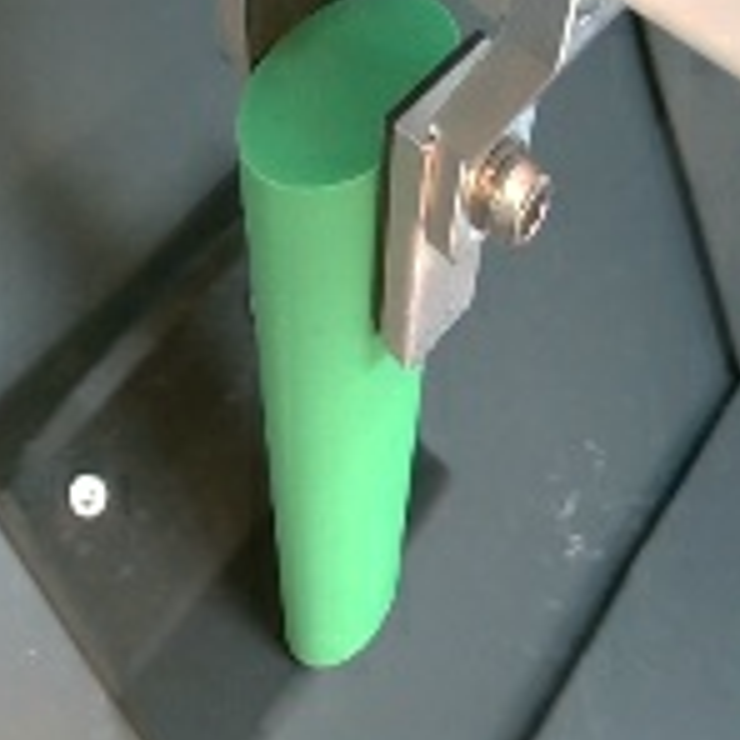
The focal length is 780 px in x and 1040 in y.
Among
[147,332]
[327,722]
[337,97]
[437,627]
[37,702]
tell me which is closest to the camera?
[337,97]

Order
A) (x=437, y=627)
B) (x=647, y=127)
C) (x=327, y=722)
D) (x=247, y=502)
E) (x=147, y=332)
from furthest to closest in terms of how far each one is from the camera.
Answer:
1. (x=647, y=127)
2. (x=437, y=627)
3. (x=327, y=722)
4. (x=247, y=502)
5. (x=147, y=332)

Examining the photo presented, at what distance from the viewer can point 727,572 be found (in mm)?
388

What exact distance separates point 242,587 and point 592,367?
0.654 ft

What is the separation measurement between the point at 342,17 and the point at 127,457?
5.55 inches

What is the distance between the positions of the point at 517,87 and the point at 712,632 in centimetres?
32.2

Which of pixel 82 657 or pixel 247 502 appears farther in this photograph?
pixel 247 502

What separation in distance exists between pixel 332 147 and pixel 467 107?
0.069 feet

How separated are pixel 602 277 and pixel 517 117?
0.934ft

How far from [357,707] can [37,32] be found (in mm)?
211

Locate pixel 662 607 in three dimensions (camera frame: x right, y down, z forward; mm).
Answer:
(138, 85, 377)

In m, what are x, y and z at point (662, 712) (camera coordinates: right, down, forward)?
(0.131, 0.116, 0.356)

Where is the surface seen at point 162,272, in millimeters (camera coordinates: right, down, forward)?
(-60, -21, 223)

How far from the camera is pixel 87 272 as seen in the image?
9.31 inches

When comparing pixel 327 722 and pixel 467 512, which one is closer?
pixel 327 722

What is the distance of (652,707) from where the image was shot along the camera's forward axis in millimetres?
357

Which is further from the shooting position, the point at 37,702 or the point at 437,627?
the point at 437,627

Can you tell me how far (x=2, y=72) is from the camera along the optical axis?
221 millimetres

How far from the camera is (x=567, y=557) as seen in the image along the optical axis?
0.371 meters

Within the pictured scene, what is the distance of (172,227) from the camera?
0.253m

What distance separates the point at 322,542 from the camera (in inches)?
7.08

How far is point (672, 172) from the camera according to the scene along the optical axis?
0.410 m

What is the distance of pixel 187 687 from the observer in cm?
23.9
